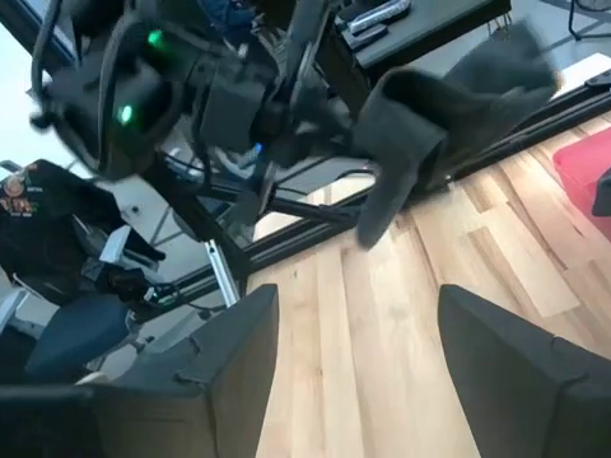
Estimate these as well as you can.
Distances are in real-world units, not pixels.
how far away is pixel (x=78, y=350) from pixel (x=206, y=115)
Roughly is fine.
about 1.6 m

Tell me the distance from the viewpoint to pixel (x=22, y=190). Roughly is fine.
about 1.7 m

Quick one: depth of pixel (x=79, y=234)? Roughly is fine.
about 1.8 m

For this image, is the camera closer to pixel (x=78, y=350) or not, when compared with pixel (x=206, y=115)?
nope

